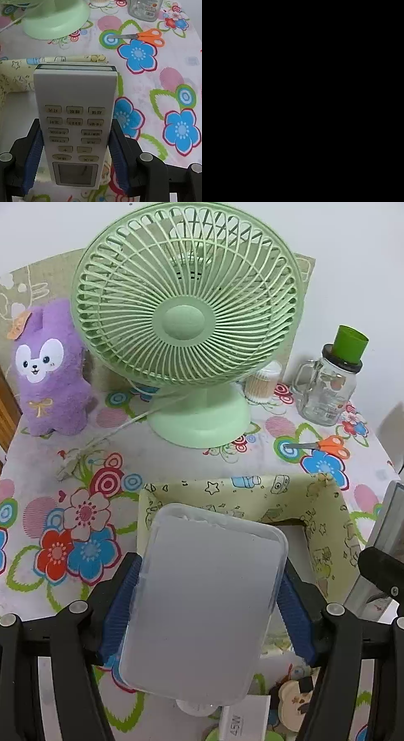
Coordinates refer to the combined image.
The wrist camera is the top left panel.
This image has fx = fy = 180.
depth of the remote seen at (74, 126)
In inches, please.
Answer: 3.9
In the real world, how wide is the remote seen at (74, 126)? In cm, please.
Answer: 4.2
